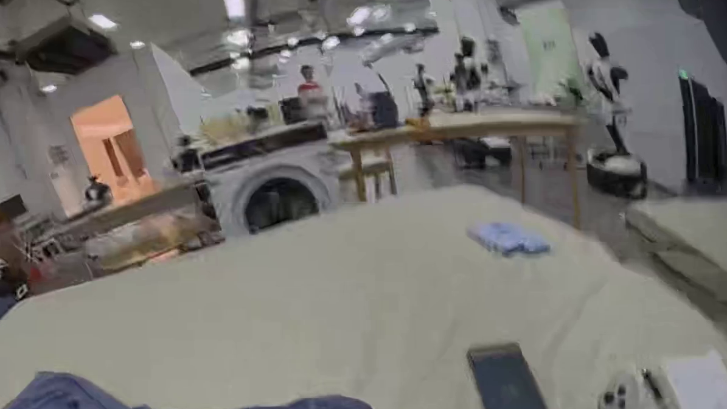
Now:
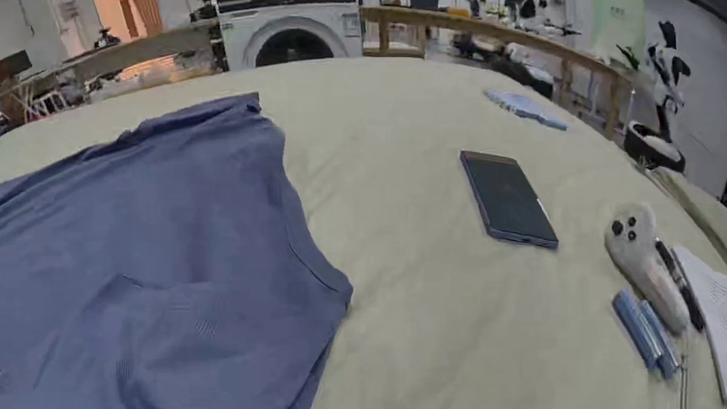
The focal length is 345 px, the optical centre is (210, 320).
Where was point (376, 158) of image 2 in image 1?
[395, 380]
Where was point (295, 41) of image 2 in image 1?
[276, 185]
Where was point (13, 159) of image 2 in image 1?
[33, 353]
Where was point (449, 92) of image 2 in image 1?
[439, 245]
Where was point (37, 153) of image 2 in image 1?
[57, 352]
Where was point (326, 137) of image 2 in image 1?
[345, 355]
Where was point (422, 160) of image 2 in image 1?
[435, 371]
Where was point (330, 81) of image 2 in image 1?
[328, 257]
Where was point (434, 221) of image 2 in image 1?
out of view
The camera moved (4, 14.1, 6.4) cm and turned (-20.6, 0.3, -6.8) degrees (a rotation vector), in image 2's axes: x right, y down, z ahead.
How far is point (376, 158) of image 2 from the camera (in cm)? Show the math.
In image 1: (395, 380)
Lens distortion: too large to triangulate
Estimated depth ≈ 33.2 cm
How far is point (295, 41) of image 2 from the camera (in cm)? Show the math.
In image 1: (276, 185)
Lens distortion: too large to triangulate
Estimated depth ≈ 113.1 cm
